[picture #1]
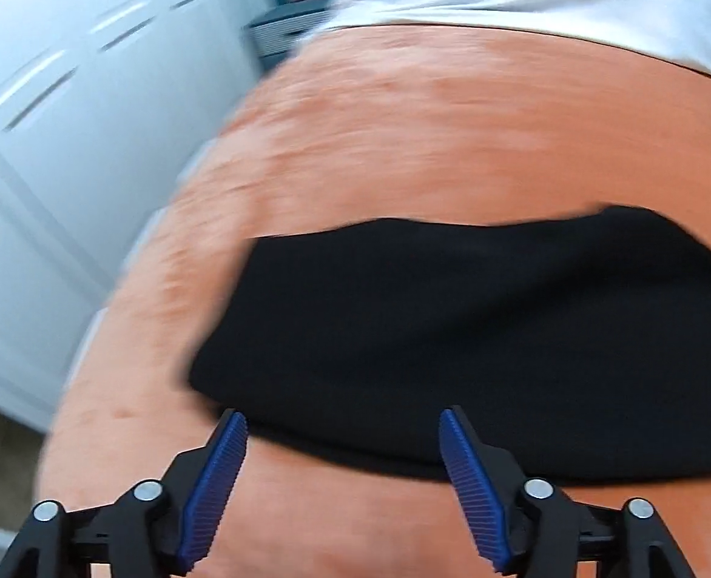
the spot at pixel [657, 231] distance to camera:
10.2 inches
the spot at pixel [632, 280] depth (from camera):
9.7 inches
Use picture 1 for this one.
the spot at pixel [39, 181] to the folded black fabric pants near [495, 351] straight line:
39.9 inches
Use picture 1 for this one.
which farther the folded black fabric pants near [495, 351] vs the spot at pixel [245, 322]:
The spot at pixel [245, 322]
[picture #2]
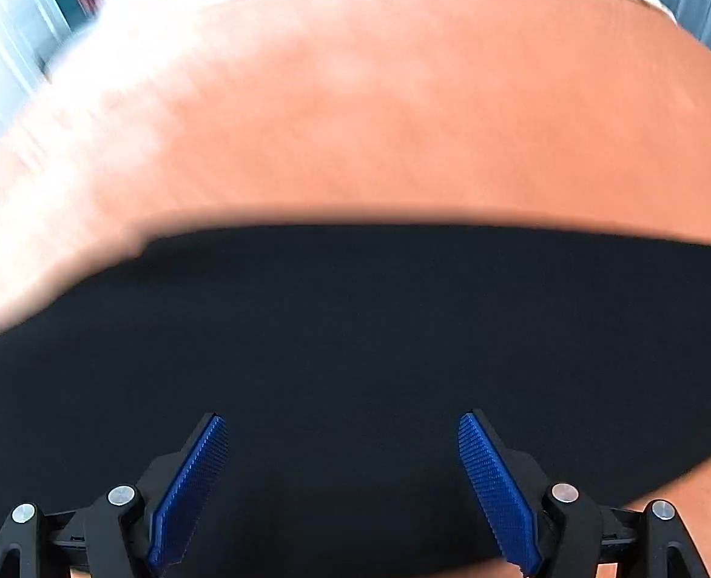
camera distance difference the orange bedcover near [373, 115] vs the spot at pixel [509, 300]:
3.8 inches
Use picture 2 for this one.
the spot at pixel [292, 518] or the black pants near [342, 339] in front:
The spot at pixel [292, 518]
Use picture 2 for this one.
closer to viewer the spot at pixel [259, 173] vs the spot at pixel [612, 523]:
The spot at pixel [612, 523]
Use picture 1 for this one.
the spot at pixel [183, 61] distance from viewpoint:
43.3 inches
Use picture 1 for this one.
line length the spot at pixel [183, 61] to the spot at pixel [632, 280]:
57.9 inches
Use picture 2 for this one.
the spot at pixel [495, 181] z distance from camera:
10.1 inches
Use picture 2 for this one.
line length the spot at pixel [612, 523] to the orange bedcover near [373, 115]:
12.7 inches
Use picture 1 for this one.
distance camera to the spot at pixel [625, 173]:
13.5 inches
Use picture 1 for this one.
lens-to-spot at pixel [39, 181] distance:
25.7 inches
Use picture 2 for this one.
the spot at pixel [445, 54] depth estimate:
14.0 inches
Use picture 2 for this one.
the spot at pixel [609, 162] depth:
10.5 inches
